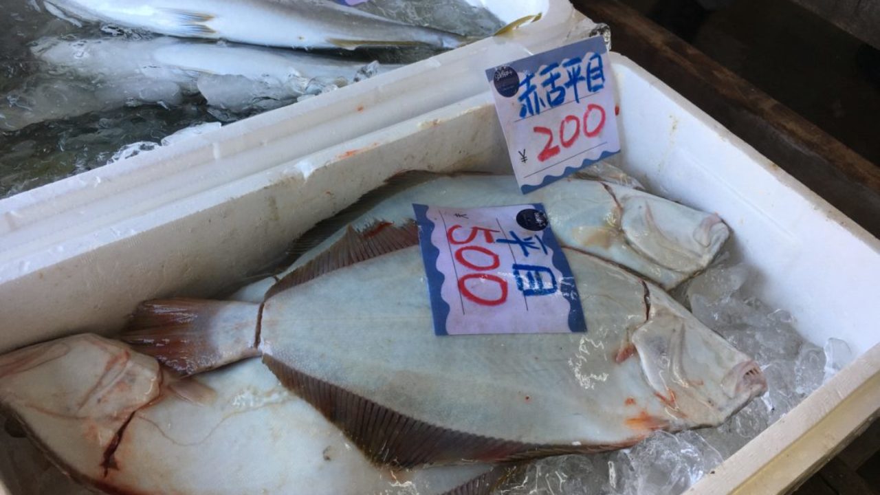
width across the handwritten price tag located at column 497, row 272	10.2 cm
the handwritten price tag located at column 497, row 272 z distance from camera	58.4 cm
